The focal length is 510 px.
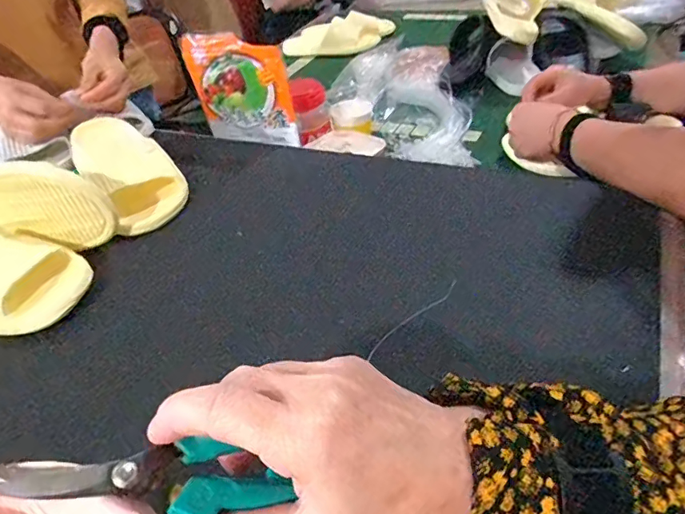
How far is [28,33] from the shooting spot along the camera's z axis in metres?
0.867

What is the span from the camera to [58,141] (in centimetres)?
71.8

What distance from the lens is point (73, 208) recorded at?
0.521 metres

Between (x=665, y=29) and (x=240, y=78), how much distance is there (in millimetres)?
1117

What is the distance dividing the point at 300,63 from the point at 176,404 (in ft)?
4.337

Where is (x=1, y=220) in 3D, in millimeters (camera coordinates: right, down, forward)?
(-353, -38, 535)

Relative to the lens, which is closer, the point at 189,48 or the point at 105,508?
the point at 105,508

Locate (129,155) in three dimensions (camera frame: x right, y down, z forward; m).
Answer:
(-0.256, -0.122, 0.617)

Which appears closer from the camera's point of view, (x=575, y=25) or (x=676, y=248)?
(x=676, y=248)

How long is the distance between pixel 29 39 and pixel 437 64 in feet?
2.780

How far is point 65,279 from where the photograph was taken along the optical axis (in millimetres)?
491

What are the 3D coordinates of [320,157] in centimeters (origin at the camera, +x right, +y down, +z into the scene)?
(-2.8, -13.1, 67.1)

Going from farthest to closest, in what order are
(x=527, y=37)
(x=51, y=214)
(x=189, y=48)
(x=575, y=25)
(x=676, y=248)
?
(x=575, y=25)
(x=527, y=37)
(x=189, y=48)
(x=51, y=214)
(x=676, y=248)

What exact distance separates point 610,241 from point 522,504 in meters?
0.341

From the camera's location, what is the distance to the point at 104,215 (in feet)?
1.738

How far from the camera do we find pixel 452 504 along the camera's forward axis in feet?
0.635

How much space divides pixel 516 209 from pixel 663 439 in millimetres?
288

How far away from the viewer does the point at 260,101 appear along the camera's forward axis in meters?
0.724

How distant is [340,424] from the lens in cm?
19.1

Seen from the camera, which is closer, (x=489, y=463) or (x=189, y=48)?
(x=489, y=463)

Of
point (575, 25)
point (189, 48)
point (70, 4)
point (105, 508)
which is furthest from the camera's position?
point (575, 25)

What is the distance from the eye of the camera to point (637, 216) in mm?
485

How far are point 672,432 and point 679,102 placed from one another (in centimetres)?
81.0
